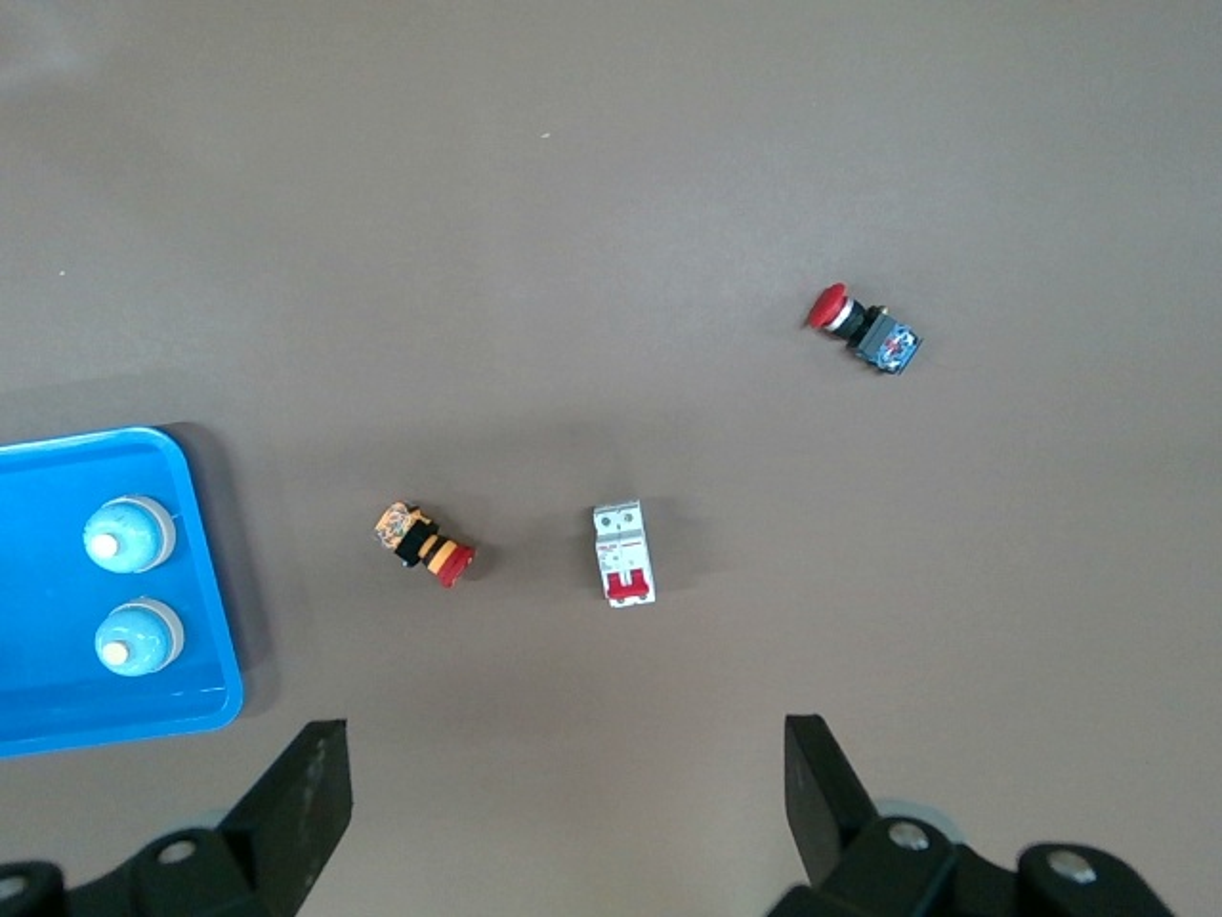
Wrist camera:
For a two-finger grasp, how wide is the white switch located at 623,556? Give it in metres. Approximately 0.037 m.
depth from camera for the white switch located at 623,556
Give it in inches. Looks like 21.7 in.
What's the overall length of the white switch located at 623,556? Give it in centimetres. I'd put the white switch located at 623,556 at 7.7 cm.
